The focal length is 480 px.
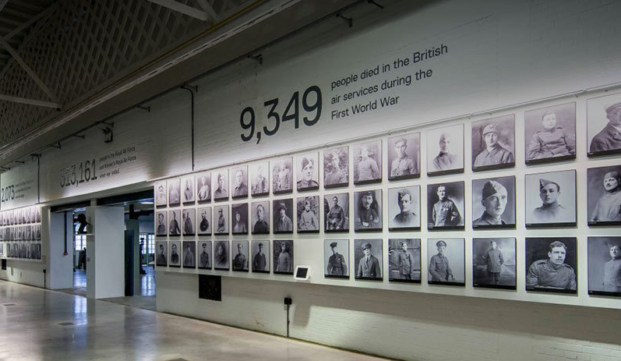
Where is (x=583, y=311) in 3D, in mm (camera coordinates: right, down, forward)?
(2577, 1257, 4877)

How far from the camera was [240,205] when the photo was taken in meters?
8.31

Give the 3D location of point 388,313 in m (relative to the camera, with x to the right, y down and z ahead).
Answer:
(0.98, 1.72, 6.34)

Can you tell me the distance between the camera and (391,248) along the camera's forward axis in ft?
20.0

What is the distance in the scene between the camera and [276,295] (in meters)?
7.91

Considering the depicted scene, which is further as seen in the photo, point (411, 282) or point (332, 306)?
point (332, 306)

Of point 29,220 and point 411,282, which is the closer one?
point 411,282

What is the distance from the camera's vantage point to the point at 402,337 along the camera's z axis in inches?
244

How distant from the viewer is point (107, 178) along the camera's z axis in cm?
1221

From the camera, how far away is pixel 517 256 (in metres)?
5.10

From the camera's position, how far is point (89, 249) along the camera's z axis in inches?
515

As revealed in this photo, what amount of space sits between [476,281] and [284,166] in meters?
3.36

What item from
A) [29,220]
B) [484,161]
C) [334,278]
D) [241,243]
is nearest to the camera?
[484,161]

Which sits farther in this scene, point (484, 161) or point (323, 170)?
point (323, 170)

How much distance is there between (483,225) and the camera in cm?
535

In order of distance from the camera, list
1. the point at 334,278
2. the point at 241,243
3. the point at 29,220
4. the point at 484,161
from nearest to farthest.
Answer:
the point at 484,161
the point at 334,278
the point at 241,243
the point at 29,220

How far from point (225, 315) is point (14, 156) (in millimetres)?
12847

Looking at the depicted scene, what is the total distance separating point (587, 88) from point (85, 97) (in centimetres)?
941

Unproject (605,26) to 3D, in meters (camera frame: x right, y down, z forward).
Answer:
(2.74, -1.44, 4.85)

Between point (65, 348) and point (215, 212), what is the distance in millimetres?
3335

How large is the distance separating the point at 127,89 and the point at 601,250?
320 inches

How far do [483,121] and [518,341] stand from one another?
2.35 meters

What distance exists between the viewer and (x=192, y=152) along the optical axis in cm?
954
